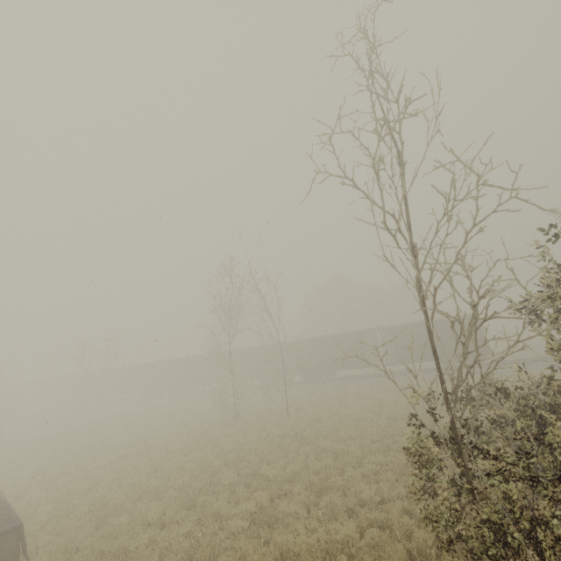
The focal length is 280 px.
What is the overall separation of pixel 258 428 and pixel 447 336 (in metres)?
19.7

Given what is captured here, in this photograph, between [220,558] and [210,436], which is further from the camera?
[210,436]

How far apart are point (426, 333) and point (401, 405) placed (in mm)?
11289

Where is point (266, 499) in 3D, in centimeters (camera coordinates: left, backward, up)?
(48, -1001, -780)

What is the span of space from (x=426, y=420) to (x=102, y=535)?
14.9 metres

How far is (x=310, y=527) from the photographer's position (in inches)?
319

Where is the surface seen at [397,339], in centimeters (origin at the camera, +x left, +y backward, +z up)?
(-1179, -2825, -596)

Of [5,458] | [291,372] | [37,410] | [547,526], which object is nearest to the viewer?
[547,526]

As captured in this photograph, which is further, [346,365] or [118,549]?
[346,365]

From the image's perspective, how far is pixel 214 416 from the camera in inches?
906

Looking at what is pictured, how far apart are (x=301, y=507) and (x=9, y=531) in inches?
333

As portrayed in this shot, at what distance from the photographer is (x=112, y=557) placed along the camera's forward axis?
793cm

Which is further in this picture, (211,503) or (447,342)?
(447,342)

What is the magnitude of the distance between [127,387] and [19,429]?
1154cm

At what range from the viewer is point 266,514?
8.70 meters

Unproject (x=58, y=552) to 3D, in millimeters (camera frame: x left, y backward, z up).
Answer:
(6529, -8242, -7997)

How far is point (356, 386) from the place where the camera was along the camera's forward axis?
2736cm

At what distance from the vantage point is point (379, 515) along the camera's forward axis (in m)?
7.85

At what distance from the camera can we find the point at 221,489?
1116 cm

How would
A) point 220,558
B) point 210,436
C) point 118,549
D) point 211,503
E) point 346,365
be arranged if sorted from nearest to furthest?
point 220,558, point 118,549, point 211,503, point 210,436, point 346,365
